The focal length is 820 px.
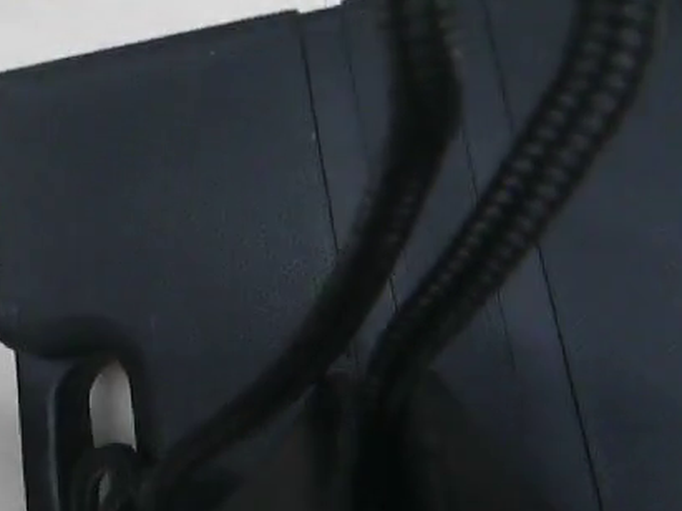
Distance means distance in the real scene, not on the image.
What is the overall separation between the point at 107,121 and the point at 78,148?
0.034ft

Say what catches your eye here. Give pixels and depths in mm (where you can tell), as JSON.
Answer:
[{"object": "doubled strand", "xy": [370, 410]}, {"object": "case", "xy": [161, 208], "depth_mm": 217}, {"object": "cord", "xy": [545, 158]}]

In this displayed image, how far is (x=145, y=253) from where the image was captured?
0.22 metres

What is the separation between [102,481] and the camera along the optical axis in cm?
20.9

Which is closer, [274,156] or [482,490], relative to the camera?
[482,490]

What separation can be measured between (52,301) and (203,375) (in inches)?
1.79

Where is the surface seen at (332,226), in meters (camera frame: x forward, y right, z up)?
(0.211, -0.002, 0.008)

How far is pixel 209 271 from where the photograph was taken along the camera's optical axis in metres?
0.21

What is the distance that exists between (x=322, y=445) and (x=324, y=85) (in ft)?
0.46

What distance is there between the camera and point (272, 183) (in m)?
0.21

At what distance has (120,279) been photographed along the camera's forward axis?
21.5 centimetres

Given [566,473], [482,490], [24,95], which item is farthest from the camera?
[24,95]

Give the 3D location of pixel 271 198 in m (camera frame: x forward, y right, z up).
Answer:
(0.214, -0.018, 0.015)

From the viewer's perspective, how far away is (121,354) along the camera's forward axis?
0.693ft

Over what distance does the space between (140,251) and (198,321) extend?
25 millimetres

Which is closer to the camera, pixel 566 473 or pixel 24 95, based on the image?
pixel 566 473

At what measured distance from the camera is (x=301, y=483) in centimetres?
8.4

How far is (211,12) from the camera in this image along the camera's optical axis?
0.28 metres
